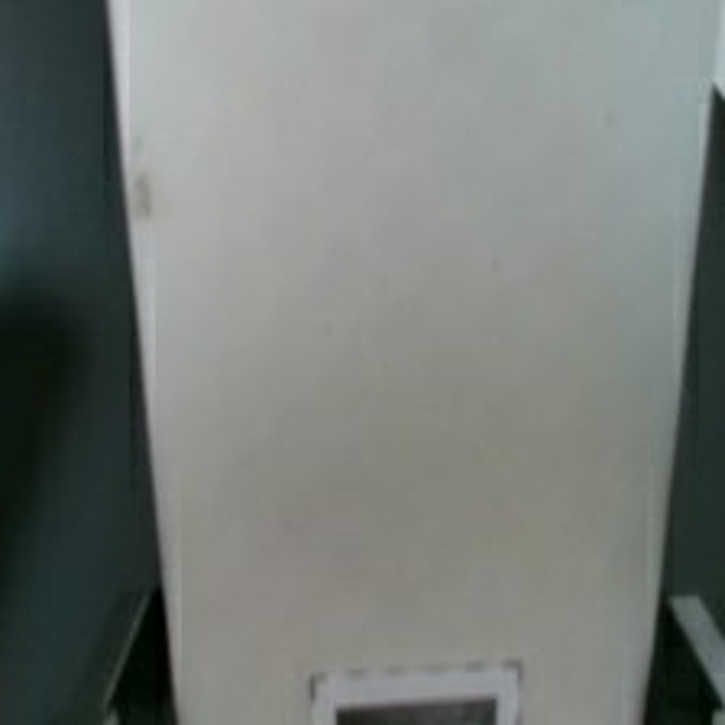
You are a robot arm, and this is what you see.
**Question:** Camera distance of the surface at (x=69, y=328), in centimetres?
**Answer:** Its depth is about 14.3cm.

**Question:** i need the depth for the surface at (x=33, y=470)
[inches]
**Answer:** It's 5.9in away.

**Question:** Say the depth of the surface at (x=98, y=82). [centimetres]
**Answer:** 13.1cm from the camera.

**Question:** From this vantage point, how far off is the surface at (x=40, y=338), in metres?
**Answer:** Maybe 0.143m.

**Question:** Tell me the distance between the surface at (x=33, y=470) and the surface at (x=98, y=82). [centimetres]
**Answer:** They're about 6.8cm apart.

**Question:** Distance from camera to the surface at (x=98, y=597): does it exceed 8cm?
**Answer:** yes

